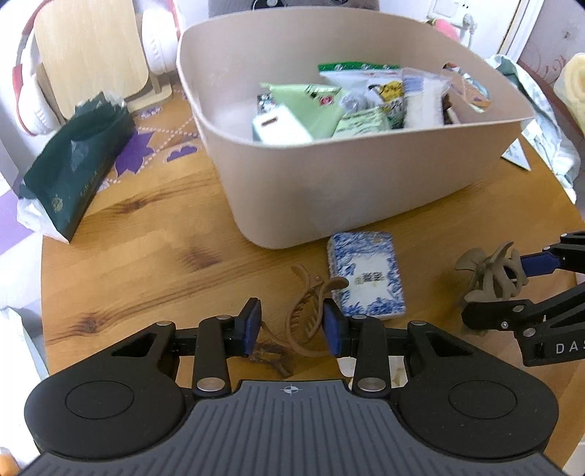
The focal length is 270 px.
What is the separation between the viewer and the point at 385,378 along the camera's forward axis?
6.2cm

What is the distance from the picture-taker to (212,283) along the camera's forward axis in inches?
7.92

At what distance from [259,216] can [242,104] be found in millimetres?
187

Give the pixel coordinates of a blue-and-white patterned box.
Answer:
[366, 278]

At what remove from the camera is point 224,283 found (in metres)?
0.202

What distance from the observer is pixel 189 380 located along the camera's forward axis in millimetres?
162

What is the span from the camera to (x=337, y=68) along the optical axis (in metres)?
0.240

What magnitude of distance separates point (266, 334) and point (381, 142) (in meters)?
0.145

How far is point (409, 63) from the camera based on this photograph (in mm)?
284

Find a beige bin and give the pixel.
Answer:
[366,183]

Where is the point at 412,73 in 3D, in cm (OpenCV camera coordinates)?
(12.9, -17.7, 23.1)

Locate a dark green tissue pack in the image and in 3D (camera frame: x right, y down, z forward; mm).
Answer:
(73,172), at (-216, -67, 201)

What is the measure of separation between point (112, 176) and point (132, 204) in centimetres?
5.8

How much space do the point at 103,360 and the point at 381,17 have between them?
1.255 ft

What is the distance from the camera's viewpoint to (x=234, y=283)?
202mm

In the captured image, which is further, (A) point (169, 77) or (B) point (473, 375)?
(A) point (169, 77)

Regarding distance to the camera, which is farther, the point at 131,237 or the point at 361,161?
the point at 131,237

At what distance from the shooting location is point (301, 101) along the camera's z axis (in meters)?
0.175

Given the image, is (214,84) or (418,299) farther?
(214,84)

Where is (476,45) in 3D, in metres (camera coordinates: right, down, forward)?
(0.515, -0.542, 0.480)
